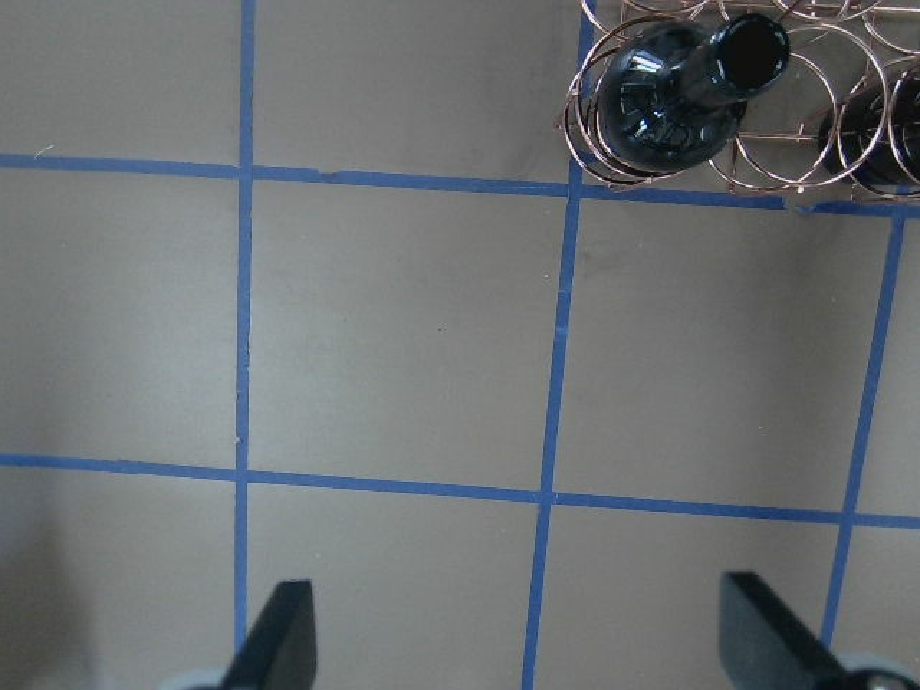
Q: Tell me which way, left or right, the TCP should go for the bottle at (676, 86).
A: right
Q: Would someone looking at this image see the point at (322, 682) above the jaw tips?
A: no
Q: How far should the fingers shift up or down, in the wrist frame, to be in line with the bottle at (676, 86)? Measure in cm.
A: 15.6 cm up
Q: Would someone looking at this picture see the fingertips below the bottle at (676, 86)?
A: yes
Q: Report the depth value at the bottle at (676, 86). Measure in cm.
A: 28.1 cm
